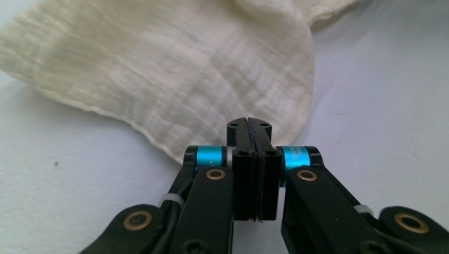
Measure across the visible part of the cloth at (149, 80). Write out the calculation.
Real size ≈ 15.0 cm
Edge pixels: (23, 80), (312, 80)
Size in the image = 312 - 23 = 289 px
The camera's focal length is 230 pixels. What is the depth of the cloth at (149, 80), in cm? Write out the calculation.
Distance from the camera = focal length · real size / size in the image = 230 · 15.0 / 289 = 11.9 cm
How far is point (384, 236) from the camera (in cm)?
5.3
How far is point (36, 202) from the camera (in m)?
0.11
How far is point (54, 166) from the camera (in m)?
0.12
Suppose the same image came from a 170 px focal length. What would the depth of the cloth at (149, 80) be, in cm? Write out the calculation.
Distance from the camera = focal length · real size / size in the image = 170 · 15.0 / 289 = 8.8 cm
